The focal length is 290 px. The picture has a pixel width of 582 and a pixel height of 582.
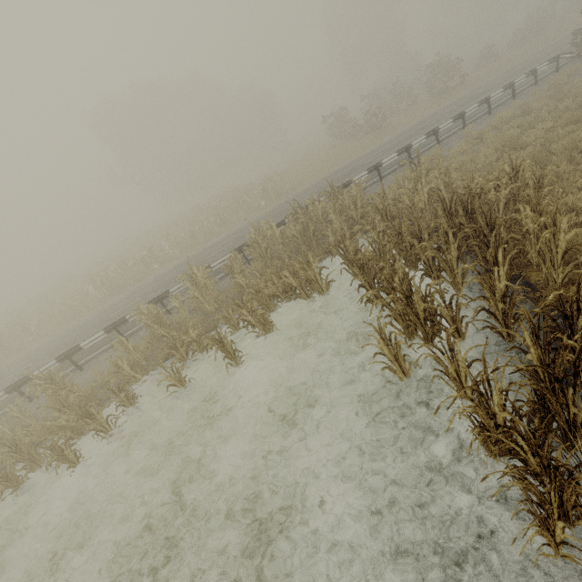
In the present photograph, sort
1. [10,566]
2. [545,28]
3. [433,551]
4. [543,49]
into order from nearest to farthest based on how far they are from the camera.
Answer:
[433,551]
[10,566]
[543,49]
[545,28]

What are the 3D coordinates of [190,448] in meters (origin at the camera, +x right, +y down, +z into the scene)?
(-2.42, 3.80, 7.01)

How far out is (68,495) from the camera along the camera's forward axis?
7516 millimetres

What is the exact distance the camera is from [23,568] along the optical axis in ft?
20.6

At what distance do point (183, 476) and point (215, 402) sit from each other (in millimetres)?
1879

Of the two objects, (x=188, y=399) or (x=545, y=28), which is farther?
(x=545, y=28)

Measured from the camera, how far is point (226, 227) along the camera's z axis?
22.2 metres

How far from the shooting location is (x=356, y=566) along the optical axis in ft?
12.7

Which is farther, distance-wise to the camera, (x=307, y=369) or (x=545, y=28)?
(x=545, y=28)

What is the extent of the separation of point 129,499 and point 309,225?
939 centimetres

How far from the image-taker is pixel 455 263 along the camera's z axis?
6.23 m

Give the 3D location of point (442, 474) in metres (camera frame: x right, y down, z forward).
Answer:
(2.17, 2.63, 4.18)

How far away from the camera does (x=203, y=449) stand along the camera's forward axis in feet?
22.4

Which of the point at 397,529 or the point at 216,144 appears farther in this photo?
the point at 216,144

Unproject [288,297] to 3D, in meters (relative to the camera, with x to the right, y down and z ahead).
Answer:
(-0.07, 0.22, 9.55)

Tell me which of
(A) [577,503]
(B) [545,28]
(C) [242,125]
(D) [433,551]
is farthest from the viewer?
(C) [242,125]

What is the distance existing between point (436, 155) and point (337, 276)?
856 centimetres

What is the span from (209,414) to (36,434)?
547 centimetres

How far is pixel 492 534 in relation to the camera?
3457mm

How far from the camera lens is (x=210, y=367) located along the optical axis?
9438mm

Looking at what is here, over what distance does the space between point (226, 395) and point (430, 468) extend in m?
5.34

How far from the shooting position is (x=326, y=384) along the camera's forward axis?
6.62 metres
